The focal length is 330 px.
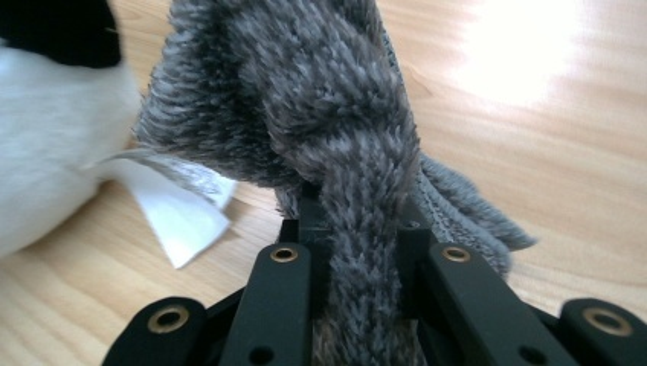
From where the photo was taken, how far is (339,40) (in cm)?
7.1

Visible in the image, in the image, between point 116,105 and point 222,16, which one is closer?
point 222,16

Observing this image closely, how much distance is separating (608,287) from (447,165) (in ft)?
0.268

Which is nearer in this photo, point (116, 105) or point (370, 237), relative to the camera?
point (370, 237)

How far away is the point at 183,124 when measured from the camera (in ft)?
0.268

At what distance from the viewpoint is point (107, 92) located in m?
0.159

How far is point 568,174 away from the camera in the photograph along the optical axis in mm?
161

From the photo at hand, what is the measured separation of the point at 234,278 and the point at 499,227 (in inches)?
4.57

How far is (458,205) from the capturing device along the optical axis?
13.5 cm

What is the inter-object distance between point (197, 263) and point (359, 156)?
0.117 m

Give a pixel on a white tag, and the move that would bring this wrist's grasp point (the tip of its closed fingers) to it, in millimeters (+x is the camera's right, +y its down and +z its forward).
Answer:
(179, 209), offset (-84, 8, 60)

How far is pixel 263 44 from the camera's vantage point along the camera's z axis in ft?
0.245

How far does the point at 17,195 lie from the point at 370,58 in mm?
154

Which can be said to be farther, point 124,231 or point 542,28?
point 542,28

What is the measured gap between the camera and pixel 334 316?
0.074 m

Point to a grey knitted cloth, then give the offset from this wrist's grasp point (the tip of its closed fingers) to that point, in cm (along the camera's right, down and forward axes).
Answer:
(336,107), offset (-0.6, -2.3, -3.9)

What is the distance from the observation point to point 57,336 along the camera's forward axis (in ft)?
0.488

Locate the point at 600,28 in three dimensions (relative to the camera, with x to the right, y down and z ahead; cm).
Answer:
(17.0, -9.5, 20.2)

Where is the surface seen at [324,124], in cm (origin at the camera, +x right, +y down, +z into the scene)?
(0.0, -1.3, 7.7)
